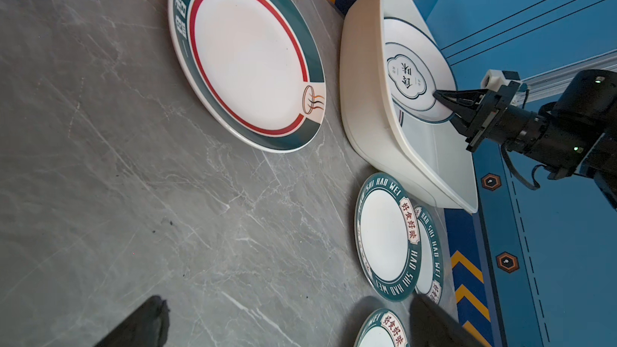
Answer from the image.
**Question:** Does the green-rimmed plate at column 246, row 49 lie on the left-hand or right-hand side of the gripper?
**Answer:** Left.

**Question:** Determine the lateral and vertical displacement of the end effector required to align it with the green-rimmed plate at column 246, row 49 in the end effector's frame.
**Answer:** 44 mm to the left, 69 mm up.

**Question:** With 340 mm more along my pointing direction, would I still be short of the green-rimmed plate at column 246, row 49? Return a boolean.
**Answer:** False

